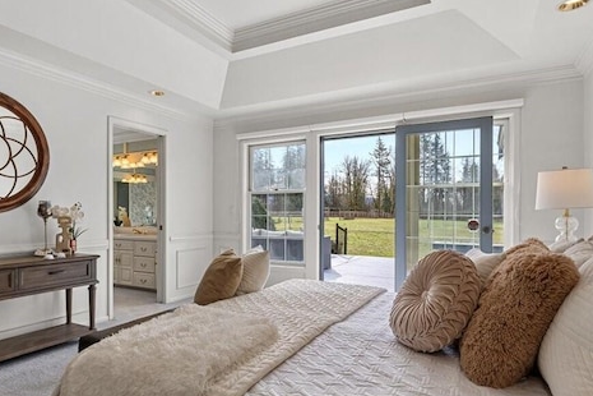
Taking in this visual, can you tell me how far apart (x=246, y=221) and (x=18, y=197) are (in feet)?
9.12

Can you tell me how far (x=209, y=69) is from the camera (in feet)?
13.6

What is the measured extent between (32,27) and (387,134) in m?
3.71

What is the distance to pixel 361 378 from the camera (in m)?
1.23

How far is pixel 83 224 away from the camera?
11.9 ft

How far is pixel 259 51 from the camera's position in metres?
3.89

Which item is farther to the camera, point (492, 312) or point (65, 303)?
point (65, 303)

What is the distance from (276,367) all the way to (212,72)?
3.61m

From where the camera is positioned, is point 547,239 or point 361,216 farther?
point 361,216

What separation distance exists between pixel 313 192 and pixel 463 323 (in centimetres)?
355

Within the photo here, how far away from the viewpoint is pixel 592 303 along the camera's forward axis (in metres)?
1.06

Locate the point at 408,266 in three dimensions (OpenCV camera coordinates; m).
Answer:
(1.17, 0.73, 4.29)

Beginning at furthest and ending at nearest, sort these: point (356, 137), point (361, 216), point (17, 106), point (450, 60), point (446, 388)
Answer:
1. point (361, 216)
2. point (356, 137)
3. point (450, 60)
4. point (17, 106)
5. point (446, 388)

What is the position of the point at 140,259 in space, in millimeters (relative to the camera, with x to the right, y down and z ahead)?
(-2271, 899, 5456)

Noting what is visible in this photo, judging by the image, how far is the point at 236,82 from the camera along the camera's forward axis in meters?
4.40

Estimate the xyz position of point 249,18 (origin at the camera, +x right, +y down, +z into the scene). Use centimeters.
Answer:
(-44, -162, 357)

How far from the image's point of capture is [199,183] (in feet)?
17.1

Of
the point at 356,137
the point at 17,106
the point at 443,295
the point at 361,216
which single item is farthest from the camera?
the point at 361,216

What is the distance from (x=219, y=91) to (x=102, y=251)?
7.23ft

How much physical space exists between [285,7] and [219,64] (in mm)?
1093

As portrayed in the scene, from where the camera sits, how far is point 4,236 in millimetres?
2971

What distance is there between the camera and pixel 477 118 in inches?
162

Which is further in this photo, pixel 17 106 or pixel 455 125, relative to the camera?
pixel 455 125
